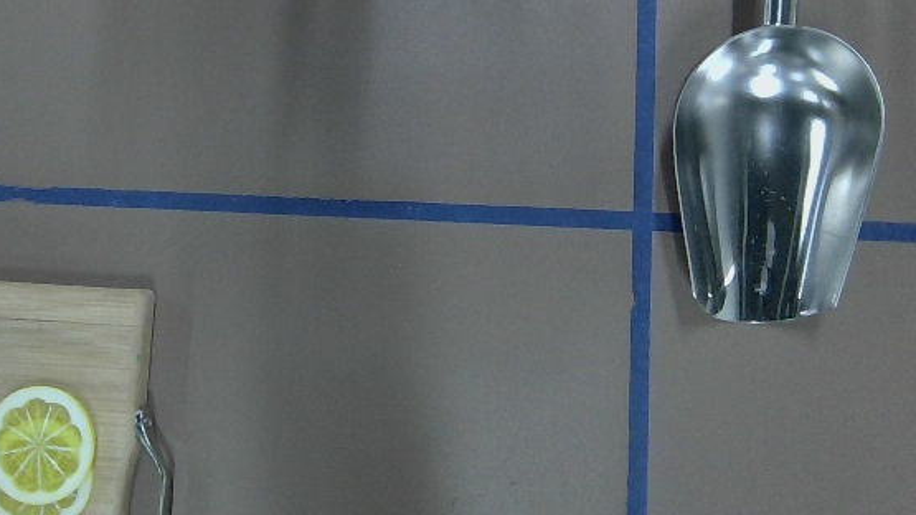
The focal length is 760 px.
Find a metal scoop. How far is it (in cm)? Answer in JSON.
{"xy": [778, 118], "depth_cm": 36.3}
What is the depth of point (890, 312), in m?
0.389
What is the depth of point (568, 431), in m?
0.395
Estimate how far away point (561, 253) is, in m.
0.406
